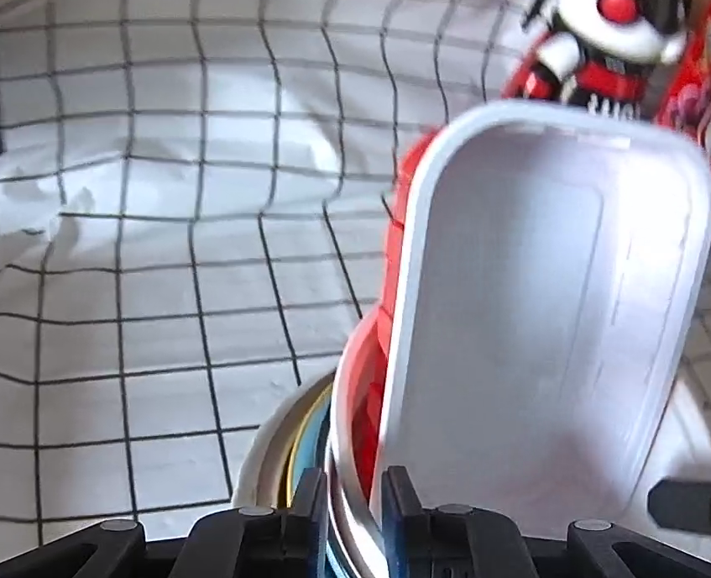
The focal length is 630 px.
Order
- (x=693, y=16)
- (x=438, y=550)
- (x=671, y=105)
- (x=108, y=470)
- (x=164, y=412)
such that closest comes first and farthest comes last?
1. (x=438, y=550)
2. (x=108, y=470)
3. (x=164, y=412)
4. (x=693, y=16)
5. (x=671, y=105)

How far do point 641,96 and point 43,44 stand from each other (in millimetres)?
394

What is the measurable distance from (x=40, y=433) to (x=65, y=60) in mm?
224

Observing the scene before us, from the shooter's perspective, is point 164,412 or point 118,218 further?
point 118,218

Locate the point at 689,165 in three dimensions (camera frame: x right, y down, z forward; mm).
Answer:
(109, -42, 183)

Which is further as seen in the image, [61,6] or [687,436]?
[61,6]

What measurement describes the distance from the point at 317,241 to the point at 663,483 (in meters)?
0.283

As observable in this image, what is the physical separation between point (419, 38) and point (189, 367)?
304 millimetres

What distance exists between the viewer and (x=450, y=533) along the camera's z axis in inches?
3.98

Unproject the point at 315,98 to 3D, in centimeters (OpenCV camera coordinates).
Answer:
(-2.7, -12.8, 40.9)

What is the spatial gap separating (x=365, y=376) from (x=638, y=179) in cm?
10.9

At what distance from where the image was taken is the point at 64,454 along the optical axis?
28.1 cm

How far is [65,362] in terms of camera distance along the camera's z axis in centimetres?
31.2

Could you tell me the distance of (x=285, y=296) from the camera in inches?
15.07

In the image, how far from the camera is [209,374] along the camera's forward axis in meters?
0.332

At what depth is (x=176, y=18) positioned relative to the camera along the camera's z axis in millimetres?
378

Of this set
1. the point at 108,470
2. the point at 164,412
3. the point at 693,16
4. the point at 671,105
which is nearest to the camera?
the point at 108,470

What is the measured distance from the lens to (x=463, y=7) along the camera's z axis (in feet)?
1.467

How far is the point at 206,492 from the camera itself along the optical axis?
28.8 centimetres

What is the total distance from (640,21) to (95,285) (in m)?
0.367

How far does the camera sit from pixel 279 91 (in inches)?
15.51

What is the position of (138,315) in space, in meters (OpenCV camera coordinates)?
(-0.123, 0.014, 0.344)

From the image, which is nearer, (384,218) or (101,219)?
(101,219)
